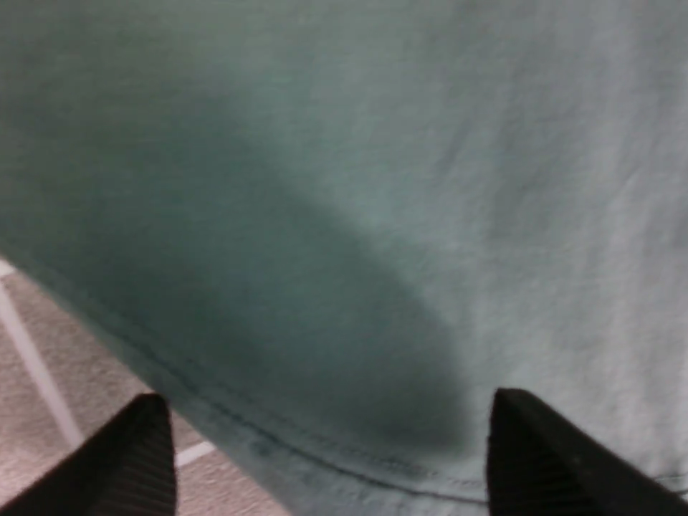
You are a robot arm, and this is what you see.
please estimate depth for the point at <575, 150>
0.136 m
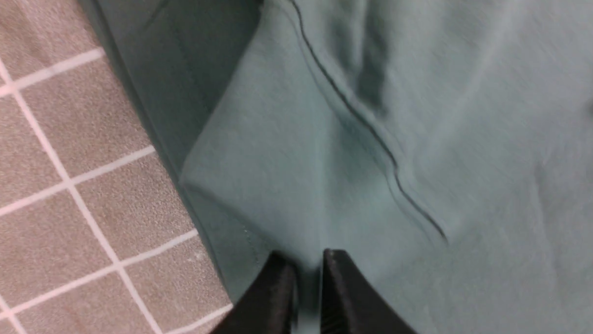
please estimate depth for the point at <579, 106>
0.200 m
